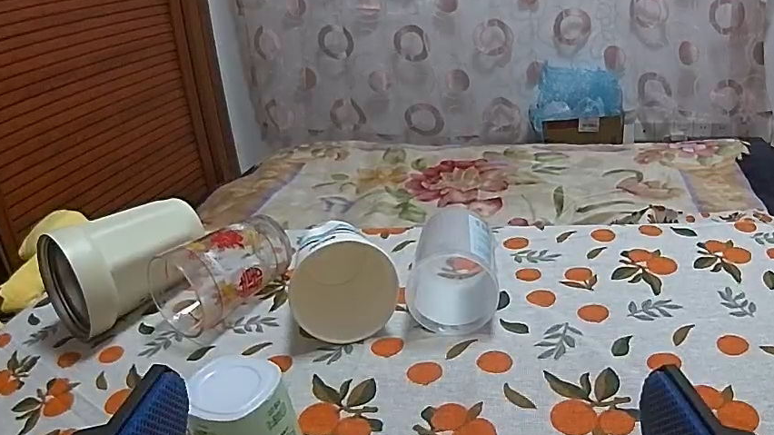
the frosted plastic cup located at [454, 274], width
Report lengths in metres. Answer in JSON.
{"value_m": 0.052}

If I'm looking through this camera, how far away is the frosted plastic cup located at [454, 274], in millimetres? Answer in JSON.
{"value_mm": 340}

